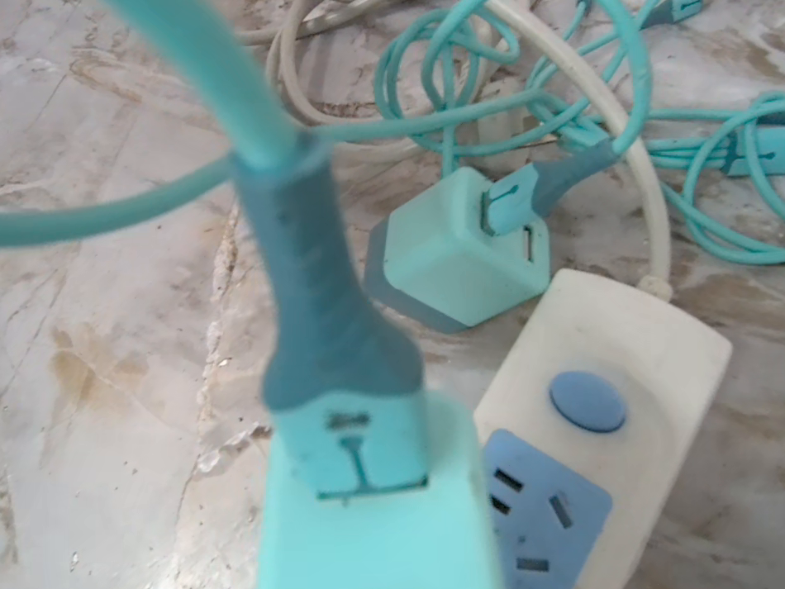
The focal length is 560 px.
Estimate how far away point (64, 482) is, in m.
0.210
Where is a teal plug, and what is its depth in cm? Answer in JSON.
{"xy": [449, 273], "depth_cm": 16.1}
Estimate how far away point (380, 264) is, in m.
0.172
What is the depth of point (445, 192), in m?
0.158
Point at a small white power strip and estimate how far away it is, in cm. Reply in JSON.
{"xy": [603, 329], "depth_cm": 15.5}
